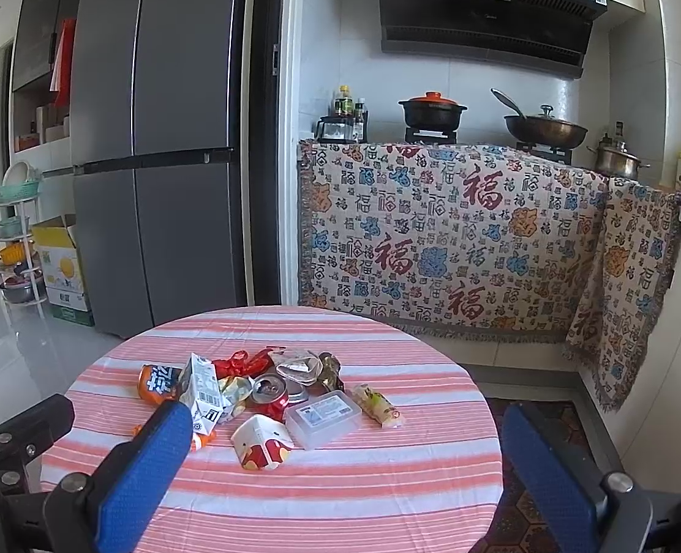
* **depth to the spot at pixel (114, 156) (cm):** 131.2
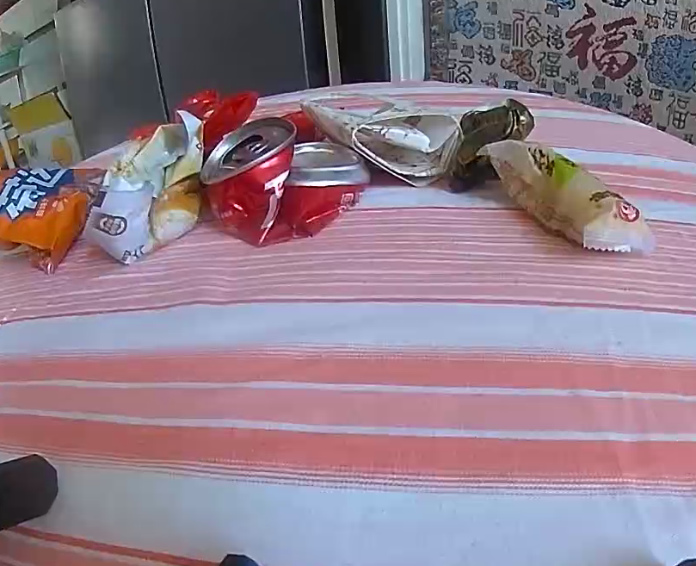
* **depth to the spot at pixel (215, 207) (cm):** 25.0
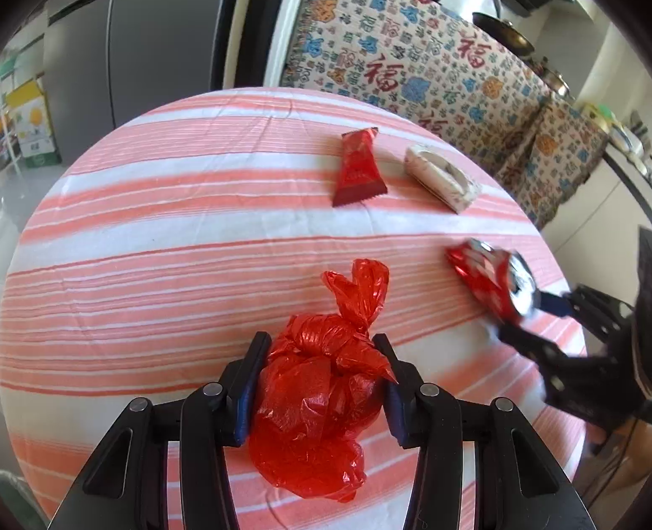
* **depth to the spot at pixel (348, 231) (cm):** 18.2
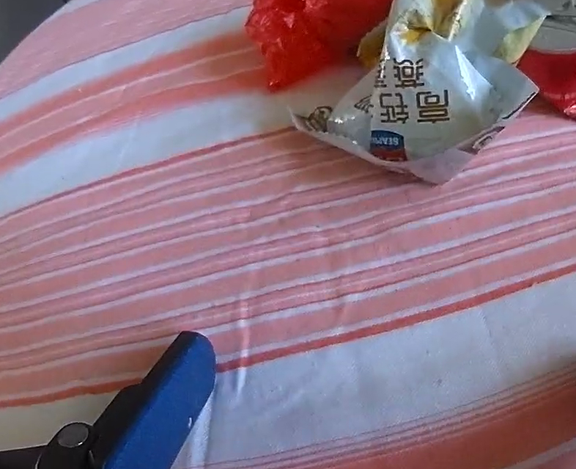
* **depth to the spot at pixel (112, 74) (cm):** 20.7
